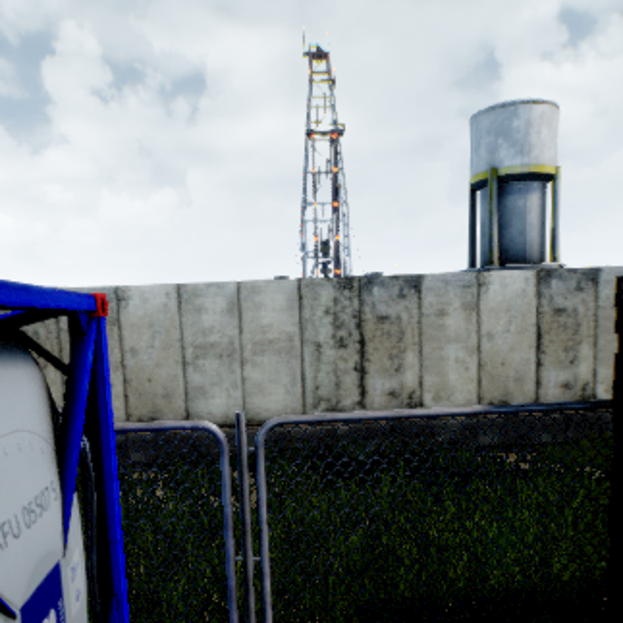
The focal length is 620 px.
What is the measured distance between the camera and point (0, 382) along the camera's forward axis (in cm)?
244

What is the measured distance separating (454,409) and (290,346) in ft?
28.0

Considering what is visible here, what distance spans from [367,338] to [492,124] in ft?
74.0

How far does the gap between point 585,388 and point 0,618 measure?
13.3 m

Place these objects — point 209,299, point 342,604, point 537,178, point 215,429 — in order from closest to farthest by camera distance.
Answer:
point 215,429, point 342,604, point 209,299, point 537,178

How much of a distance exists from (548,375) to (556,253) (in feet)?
67.2

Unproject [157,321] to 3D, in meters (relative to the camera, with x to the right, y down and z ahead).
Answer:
(-3.11, 0.24, 12.37)

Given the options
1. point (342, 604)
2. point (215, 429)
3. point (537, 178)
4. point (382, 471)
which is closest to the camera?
point (215, 429)

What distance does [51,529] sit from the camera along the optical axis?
2.45 metres

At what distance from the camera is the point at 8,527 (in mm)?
2082

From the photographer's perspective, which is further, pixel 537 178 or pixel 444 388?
pixel 537 178

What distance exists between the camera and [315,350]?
1269 centimetres

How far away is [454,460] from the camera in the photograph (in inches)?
427

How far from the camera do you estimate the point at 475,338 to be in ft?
42.7

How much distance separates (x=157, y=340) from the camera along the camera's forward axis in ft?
40.6

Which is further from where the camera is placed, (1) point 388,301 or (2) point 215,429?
(1) point 388,301

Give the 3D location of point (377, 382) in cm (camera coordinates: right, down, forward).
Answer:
(135, 153, 1281)

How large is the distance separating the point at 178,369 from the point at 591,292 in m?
8.65

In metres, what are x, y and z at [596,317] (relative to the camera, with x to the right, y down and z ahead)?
(5.91, 0.21, 13.30)

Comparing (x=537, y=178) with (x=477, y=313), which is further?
(x=537, y=178)

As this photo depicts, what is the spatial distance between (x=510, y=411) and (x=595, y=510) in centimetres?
505

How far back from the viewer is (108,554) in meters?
3.57

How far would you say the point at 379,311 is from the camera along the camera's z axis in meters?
12.8
